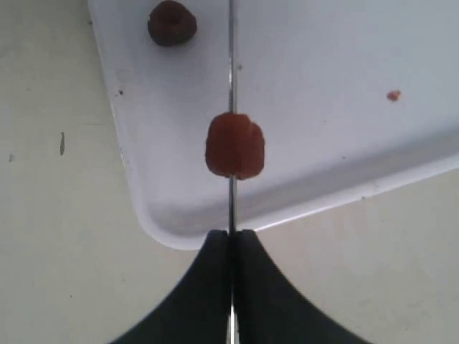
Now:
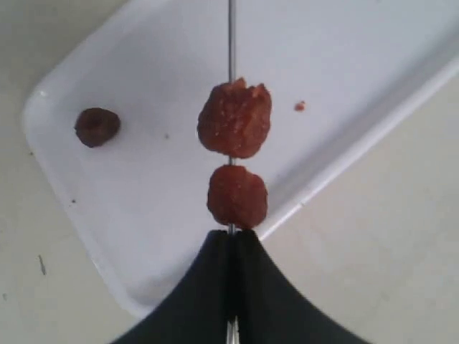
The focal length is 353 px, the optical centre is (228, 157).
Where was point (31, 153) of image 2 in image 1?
[90, 22]
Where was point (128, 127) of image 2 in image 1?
[203, 42]
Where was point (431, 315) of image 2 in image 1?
out of view
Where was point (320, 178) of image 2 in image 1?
[390, 178]
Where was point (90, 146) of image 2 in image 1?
[157, 43]
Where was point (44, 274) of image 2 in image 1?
[62, 154]
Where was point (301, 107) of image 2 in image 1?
[395, 97]
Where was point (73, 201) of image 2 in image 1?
[121, 92]
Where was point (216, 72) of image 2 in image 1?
[320, 24]
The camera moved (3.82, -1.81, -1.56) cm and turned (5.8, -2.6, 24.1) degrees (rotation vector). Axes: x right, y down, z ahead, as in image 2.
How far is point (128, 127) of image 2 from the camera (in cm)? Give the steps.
Match in image 1: (203, 42)
Lens distortion: small
Without the rotation = (203, 42) rotated by (-5.8, 2.6, -24.1) degrees = (183, 96)
Parallax in x = 183 - 128 = 55 px
Pixels from centre = 183 - 228 = -45 px
Depth = (focal length * move right - pixels from centre * move ahead) / parallax = (353 * 3.82 - (-45) * (-1.56)) / 55 = (1348.46 - 70.2) / 55 = 1278.26 / 55 = 23.2 cm
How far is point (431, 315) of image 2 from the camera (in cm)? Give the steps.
Match in image 1: out of view, so can't triangulate
Estimated depth ≈ 15.6 cm
